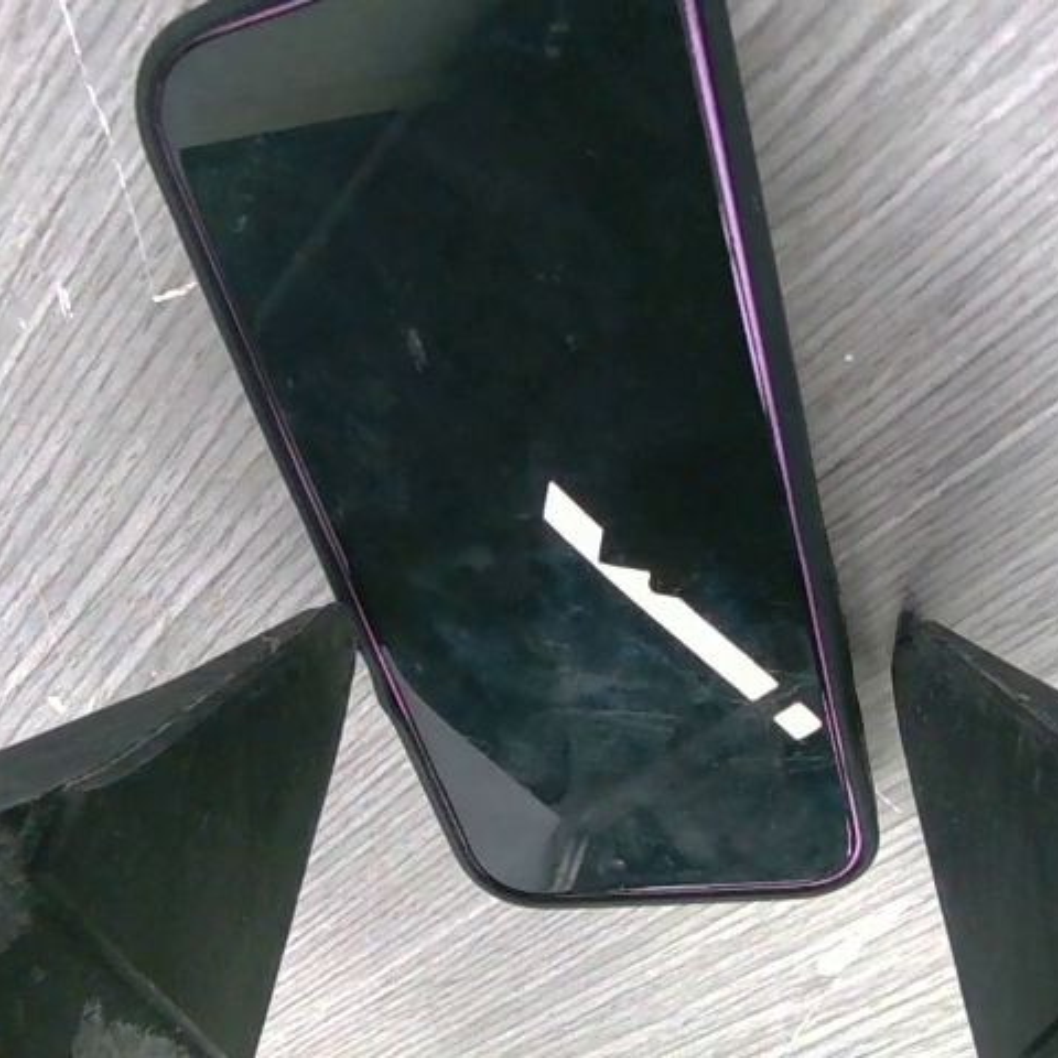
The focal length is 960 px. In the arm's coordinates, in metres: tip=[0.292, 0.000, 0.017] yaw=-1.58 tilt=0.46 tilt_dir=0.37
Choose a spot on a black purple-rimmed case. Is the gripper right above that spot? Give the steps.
Black purple-rimmed case: at (816, 552)
Going straight down, the gripper lands at: (616, 639)
Offset right in the image ≈ 0.030 m
Offset up in the image ≈ 0.019 m
Image right, in the arm's axes = (cos(yaw), sin(yaw)) = (cos(-1.58), sin(-1.58)) = (-0.009, -1.000)
Image up, in the arm's axes = (-sin(yaw), cos(yaw)) = (1.000, -0.009)
Move = offset right × image right + offset up × image up = 0.030 × (-0.009, -1.000) + 0.019 × (1.000, -0.009) = (0.019, -0.030) m
Target = tip + move = (0.292, 0.000) + (0.019, -0.030) = (0.311, -0.030) m
Length of the move = √(0.019² + (-0.030)²) = 0.036 m
Lined up (within 0.02 m)? 0.036 ≥ 0.02, so no
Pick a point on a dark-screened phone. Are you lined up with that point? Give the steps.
Dark-screened phone: at (512, 400)
Going straight down, the gripper lands at: (616, 639)
Offset right in the image ≈ -0.013 m
Offset up in the image ≈ 0.040 m
Image right, in the arm's axes = (cos(yaw), sin(yaw)) = (cos(-1.58), sin(-1.58)) = (-0.009, -1.000)
Image up, in the arm's axes = (-sin(yaw), cos(yaw)) = (1.000, -0.009)
Move = offset right × image right + offset up × image up = -0.013 × (-0.009, -1.000) + 0.040 × (1.000, -0.009) = (0.040, 0.013) m
Target = tip + move = (0.292, 0.000) + (0.040, 0.013) = (0.332, 0.013) m
Length of the move = √(0.040² + 0.013²) = 0.042 m
Lined up (within 0.02 m)? 0.042 ≥ 0.02, so no
